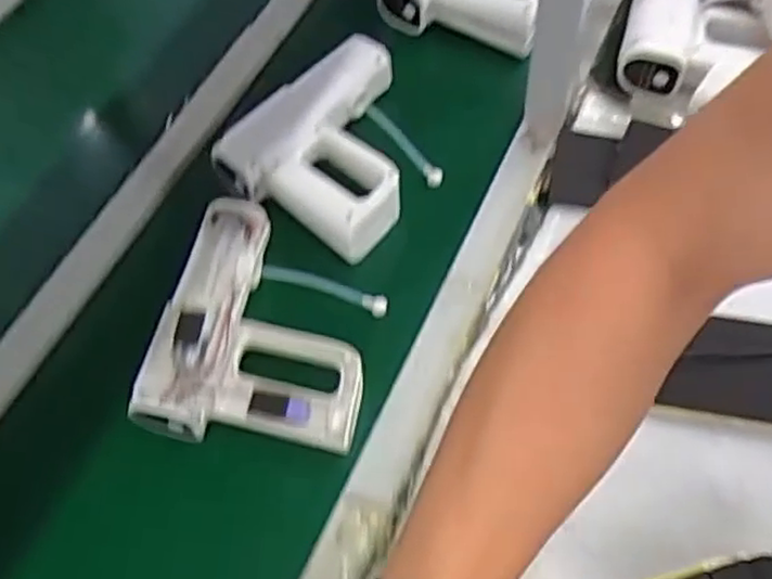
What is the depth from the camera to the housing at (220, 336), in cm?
66.0
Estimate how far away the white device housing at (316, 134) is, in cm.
75.7
